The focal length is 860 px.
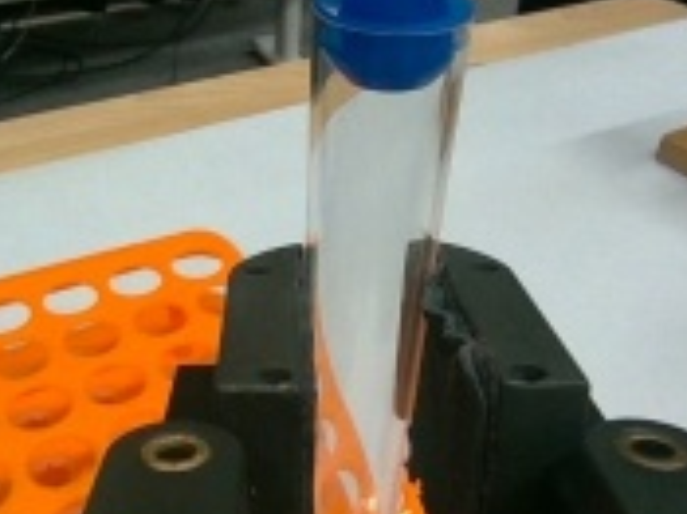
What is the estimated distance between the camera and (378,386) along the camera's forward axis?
86mm

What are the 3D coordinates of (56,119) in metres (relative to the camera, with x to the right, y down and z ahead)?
(-0.176, -0.084, 0.515)

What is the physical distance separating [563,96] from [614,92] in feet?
0.120

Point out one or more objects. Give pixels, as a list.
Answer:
- clear tube (374,308)

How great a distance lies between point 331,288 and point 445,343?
0.014 meters

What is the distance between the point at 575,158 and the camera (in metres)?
0.475

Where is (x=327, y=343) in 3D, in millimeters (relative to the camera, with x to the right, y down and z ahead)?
(-2, 9, 84)

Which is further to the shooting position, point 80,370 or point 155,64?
point 155,64

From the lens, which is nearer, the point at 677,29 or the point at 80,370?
the point at 80,370

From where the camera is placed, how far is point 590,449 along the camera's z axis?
73mm

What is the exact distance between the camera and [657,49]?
0.613 metres

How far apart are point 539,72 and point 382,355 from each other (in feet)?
1.691

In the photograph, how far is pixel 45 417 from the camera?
0.236m

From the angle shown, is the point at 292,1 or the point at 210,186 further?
the point at 292,1

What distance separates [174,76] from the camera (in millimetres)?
1988

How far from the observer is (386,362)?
84mm

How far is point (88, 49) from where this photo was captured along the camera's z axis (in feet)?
6.819
